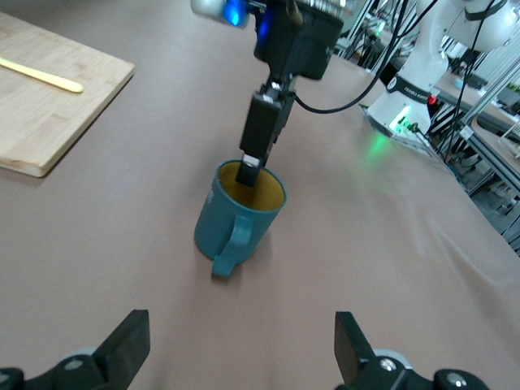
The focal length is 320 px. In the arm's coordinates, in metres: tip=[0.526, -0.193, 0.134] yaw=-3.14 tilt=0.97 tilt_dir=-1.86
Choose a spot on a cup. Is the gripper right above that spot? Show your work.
Cup: at (239, 211)
Where the gripper would land: below the picture
Gap right in the picture ≈ 0.010 m
Gap up in the picture ≈ 0.132 m
Picture right, in the arm's axes = (cos(yaw), sin(yaw)) = (cos(-3.14), sin(-3.14)) = (-1.000, -0.002)
Picture up, in the arm's axes = (-sin(yaw), cos(yaw)) = (0.002, -1.000)
Move = gap right · picture right + gap up · picture up = 0.010 · (-1.000, -0.002) + 0.132 · (0.002, -1.000) = (-0.010, -0.132) m
Target = tip + move = (0.526, -0.193) + (-0.010, -0.132) = (0.516, -0.325) m
Distance to move = √((-0.010)² + (-0.132)²) = 0.132 m
Lined up (within 0.02 m)? 0.132 ≥ 0.02, so no
